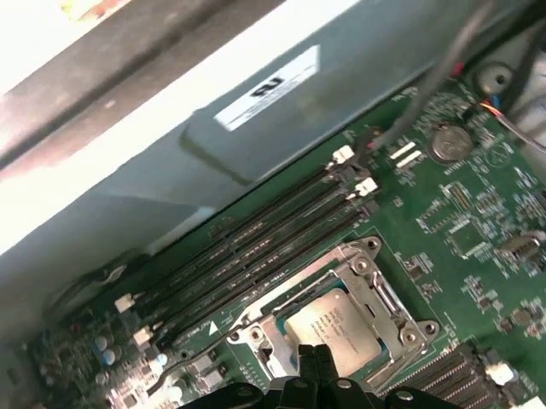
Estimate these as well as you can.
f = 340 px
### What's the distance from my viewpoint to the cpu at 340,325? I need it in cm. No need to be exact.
18 cm

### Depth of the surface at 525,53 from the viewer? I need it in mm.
197 mm

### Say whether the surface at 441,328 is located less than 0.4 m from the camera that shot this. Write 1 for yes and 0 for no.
1

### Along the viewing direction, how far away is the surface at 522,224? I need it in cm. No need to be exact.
18 cm

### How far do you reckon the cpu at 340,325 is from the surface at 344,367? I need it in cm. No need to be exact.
2 cm

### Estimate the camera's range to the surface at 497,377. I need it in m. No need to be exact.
0.16 m

